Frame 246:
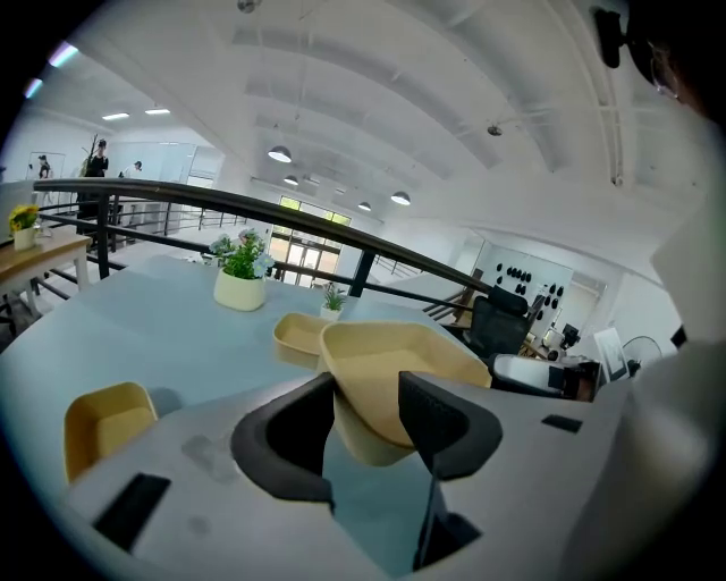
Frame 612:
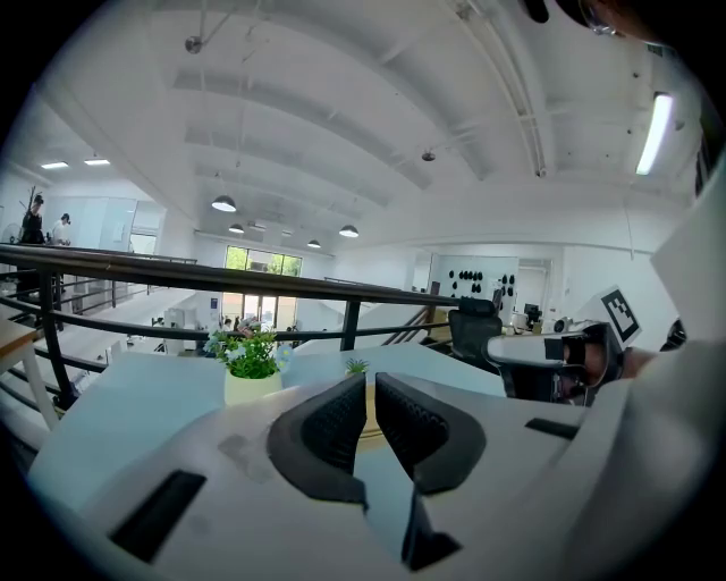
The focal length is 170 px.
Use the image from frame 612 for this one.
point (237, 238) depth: 474.1 cm
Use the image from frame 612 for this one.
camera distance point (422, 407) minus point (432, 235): -383.6 cm
